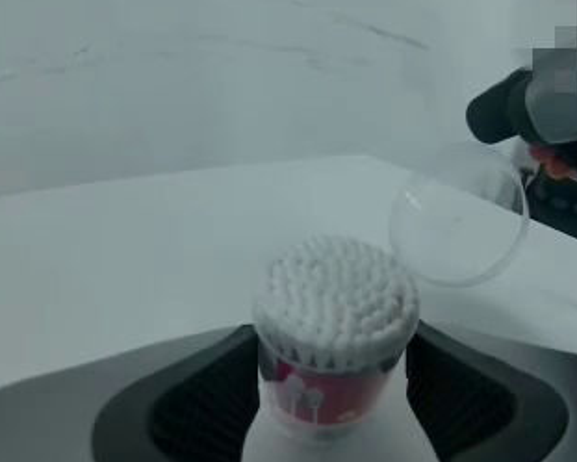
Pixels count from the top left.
Of the spot at (334, 67) and the spot at (119, 145), which sits deeper in the scene?
(A) the spot at (119, 145)
(B) the spot at (334, 67)

B

Of the spot at (429, 364) and the spot at (551, 288), which sits deeper in the scene?
(A) the spot at (429, 364)
(B) the spot at (551, 288)

B

Of the spot at (108, 167) and the spot at (342, 132), which sits deeper in the scene?
(A) the spot at (342, 132)
(B) the spot at (108, 167)

A

What's the depth to the spot at (542, 271)?
(A) 21 centimetres
(B) 34 centimetres

A

Straight-line distance, the spot at (429, 364) to the spot at (342, 132)?
(A) 48 centimetres
(B) 117 centimetres
(C) 75 centimetres
(D) 30 centimetres

C

